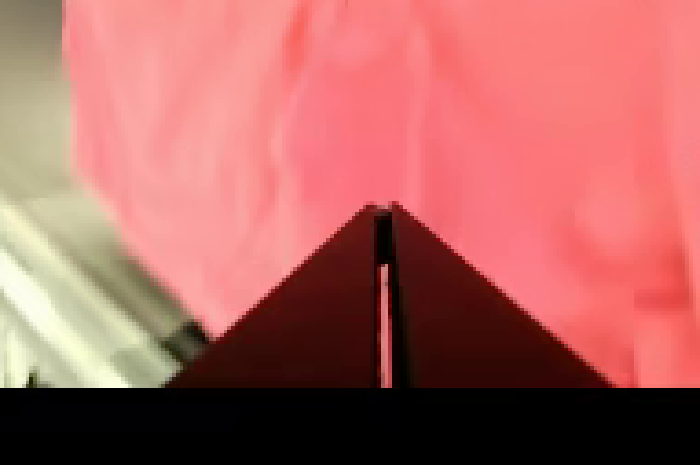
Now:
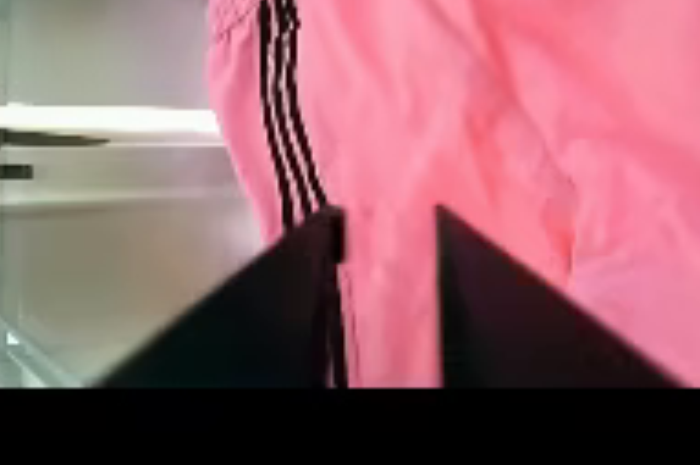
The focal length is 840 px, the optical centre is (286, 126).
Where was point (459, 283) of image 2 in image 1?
on the gripper
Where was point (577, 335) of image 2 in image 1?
on the gripper
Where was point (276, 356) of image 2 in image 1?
on the gripper
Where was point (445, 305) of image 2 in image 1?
on the gripper
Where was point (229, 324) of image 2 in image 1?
on the gripper
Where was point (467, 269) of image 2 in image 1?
on the gripper
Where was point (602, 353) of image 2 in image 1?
on the gripper
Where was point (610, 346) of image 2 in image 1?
on the gripper
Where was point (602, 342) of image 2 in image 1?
on the gripper
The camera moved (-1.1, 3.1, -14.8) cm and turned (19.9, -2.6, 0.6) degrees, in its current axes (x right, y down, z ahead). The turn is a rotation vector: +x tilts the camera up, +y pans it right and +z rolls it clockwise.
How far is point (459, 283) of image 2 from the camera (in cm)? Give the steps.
Match in image 1: it moves with the camera, so can't triangulate
Depth by eye ≈ 13.4 cm
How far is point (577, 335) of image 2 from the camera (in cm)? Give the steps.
Match in image 1: it moves with the camera, so can't triangulate
Depth by eye ≈ 11.1 cm
